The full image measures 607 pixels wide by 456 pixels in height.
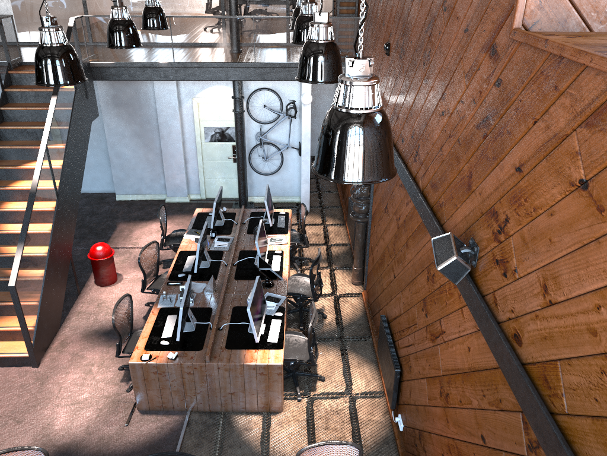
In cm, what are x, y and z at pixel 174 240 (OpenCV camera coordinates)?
(-223, 21, 909)

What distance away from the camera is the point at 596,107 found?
2.16 metres

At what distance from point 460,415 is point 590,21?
2737mm

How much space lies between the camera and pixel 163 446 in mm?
5808

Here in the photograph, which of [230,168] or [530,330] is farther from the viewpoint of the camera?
[230,168]

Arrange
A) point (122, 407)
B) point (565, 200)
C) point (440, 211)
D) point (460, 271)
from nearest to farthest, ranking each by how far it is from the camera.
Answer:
point (565, 200)
point (460, 271)
point (440, 211)
point (122, 407)

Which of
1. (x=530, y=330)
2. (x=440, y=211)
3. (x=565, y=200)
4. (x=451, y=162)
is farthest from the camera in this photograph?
(x=440, y=211)

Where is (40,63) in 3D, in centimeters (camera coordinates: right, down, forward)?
(-231, -144, 462)

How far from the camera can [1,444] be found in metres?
5.81

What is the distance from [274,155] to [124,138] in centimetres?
317

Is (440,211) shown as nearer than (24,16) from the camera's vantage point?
Yes

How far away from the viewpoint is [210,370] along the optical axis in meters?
5.98

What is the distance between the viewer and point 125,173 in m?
11.4

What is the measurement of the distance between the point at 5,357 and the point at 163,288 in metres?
2.16

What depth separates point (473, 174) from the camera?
3.57m

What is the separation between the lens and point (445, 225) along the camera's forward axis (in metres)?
4.20

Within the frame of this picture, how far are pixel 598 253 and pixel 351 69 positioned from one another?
1.35 meters

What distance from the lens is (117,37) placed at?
654 centimetres

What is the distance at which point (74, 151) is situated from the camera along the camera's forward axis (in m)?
8.22

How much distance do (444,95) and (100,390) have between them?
209 inches

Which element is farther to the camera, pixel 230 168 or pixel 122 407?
pixel 230 168

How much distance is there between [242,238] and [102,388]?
3.10 metres

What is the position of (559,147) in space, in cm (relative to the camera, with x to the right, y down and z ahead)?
(119, -37, 244)
